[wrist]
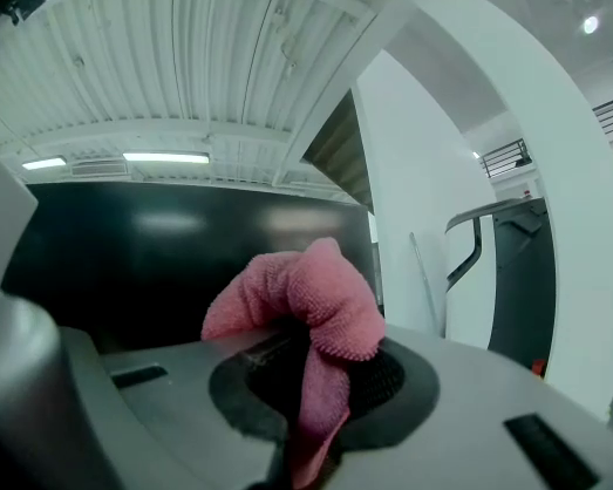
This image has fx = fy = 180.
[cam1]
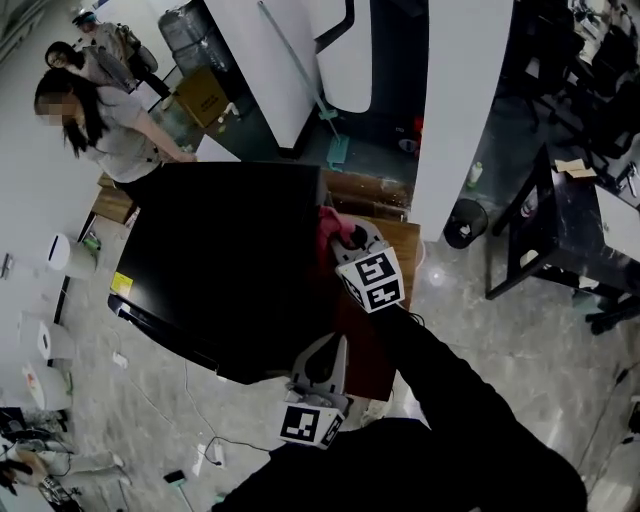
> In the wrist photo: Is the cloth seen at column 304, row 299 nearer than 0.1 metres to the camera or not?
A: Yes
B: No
A: Yes
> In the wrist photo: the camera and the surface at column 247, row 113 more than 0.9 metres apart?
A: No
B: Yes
B: Yes
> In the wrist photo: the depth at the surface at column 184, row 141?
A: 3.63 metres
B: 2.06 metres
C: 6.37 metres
B: 2.06 metres
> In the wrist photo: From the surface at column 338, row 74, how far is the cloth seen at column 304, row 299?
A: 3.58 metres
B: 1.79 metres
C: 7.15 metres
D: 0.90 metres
B: 1.79 metres
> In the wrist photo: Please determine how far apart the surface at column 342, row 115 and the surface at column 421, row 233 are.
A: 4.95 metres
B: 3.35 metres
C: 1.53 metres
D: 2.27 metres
C: 1.53 metres
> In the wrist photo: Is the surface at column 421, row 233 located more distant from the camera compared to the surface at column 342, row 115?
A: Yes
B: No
B: No
